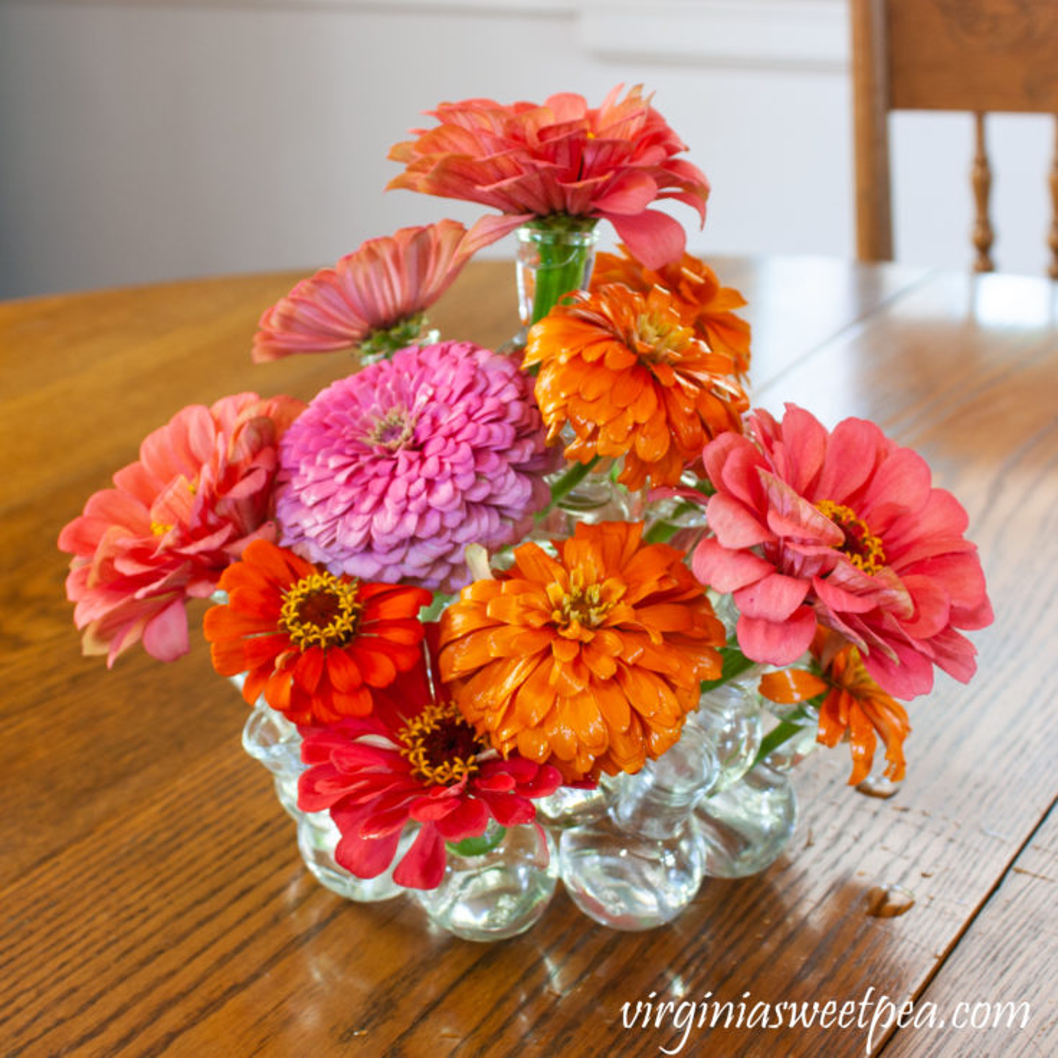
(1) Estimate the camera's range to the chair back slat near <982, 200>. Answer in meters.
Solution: 1.337 m.
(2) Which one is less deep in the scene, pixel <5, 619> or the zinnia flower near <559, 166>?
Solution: The zinnia flower near <559, 166>.
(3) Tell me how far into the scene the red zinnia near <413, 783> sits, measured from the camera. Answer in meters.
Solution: 0.584 m.
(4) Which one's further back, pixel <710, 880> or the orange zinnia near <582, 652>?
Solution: Pixel <710, 880>.
